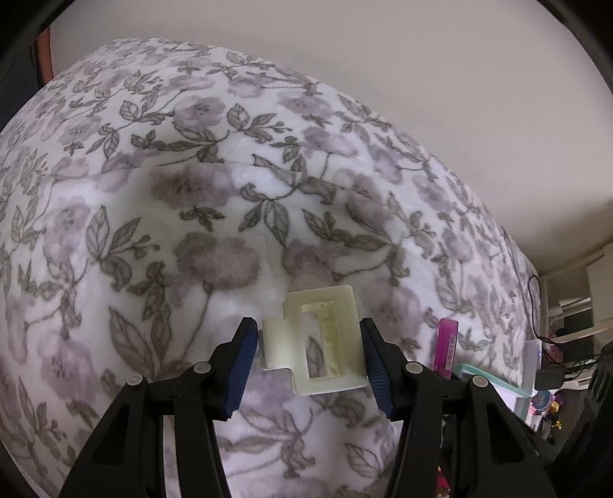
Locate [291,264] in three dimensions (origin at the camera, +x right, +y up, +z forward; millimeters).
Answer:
(-11, -1, 185)

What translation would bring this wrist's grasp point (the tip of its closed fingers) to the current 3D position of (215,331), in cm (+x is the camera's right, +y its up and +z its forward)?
(-6.2, -1.3, 2.0)

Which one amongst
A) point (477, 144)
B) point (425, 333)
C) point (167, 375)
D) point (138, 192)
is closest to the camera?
point (167, 375)

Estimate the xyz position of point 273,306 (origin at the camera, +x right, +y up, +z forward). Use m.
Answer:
(-0.024, -0.032, 0.170)

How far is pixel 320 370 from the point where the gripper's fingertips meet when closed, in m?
0.059

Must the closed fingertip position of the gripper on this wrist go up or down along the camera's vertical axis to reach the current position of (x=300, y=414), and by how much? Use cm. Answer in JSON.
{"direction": "down", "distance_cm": 7.8}

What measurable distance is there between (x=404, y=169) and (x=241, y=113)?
21.7 cm

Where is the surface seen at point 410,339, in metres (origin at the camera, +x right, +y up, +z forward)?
(0.099, -0.073, 0.199)

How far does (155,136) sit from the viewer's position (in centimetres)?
18.0

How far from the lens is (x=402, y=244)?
22.6cm

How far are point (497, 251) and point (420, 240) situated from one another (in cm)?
22.5

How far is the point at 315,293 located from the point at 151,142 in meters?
0.220

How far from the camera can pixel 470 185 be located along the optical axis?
0.333 meters

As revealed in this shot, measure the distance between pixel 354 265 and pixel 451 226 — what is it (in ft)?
0.587

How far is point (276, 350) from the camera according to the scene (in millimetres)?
103

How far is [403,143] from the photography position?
300 millimetres

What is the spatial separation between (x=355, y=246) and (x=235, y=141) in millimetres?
157

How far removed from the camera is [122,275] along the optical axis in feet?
0.452

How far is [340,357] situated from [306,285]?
0.282 feet

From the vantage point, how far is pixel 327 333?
0.354ft

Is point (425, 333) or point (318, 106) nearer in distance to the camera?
point (425, 333)

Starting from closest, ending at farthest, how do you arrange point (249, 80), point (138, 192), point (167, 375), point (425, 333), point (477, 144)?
point (167, 375), point (138, 192), point (425, 333), point (249, 80), point (477, 144)

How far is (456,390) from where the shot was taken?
0.206ft

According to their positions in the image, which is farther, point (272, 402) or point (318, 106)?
point (318, 106)

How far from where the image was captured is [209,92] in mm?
221

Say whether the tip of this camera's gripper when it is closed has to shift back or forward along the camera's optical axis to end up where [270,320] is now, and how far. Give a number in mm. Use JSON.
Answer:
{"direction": "back", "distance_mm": 24}

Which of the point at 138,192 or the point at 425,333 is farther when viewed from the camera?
the point at 425,333
